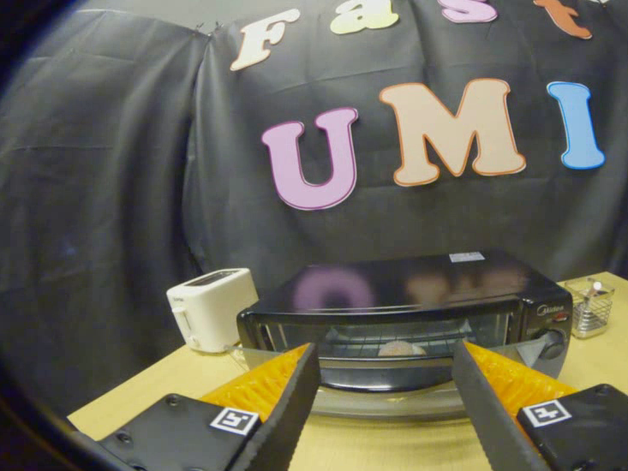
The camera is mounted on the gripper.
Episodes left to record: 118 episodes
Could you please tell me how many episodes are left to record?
There are 118 episodes left to record.
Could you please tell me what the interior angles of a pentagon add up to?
The interior angles of a pentagon add up to 540 degrees.
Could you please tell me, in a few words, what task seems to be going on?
Using a toaster oven.
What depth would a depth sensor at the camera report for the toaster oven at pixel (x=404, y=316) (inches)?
8.9 inches
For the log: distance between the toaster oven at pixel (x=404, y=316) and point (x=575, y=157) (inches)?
28.5 inches
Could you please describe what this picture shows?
A gripper with orange-lined fingers faces a black toaster oven on a light wooden table, with a white toaster to the left, a small wire basket to the right, and colourful letters on a black curtain behind.
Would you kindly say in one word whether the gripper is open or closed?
Open
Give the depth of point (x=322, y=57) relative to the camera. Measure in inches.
28.6 inches
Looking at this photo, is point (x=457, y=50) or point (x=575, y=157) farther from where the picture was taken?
point (x=457, y=50)
